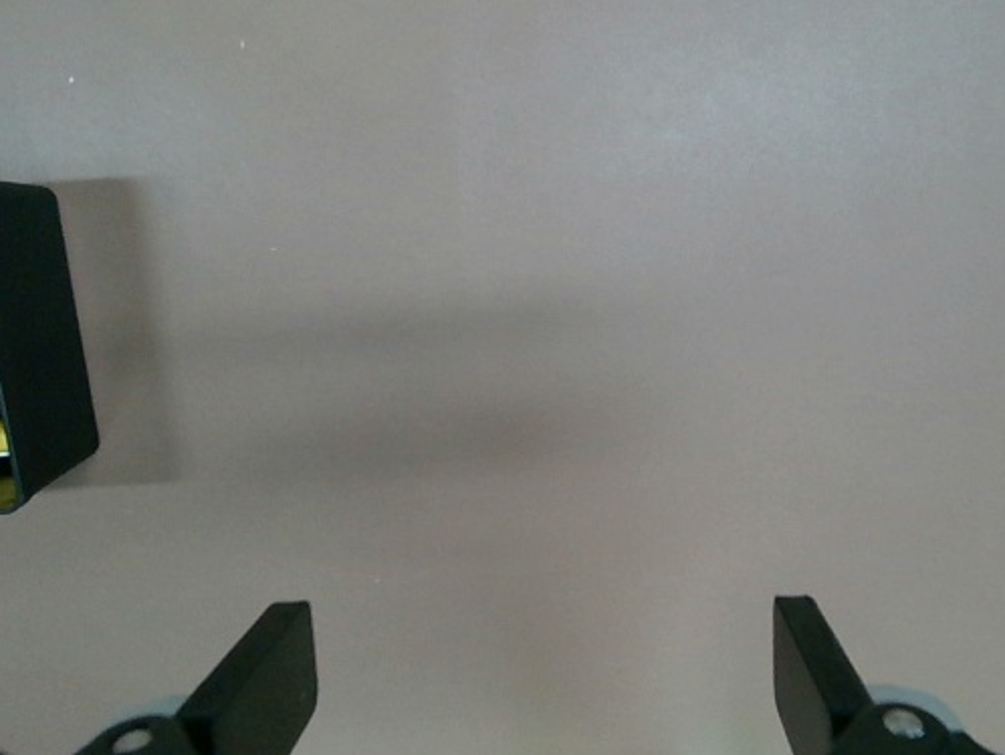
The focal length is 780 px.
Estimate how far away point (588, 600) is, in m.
0.668
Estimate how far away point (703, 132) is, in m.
0.596
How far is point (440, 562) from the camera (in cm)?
66.5
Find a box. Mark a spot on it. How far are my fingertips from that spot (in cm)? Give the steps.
Where the fingertips would meet: at (544, 612), depth ≈ 16.4 cm
Box: at (37, 326), depth ≈ 57.4 cm
Forward = object depth − fingertip depth = 57.4 − 16.4 = 41.0 cm
Right of the fingertips ≈ -40.4 cm
Down from the fingertips ≈ -6.1 cm
Straight-line distance = √(forward² + right² + down²) = √(41.0² + (-40.4)² + (-6.1)²) = 57.9 cm
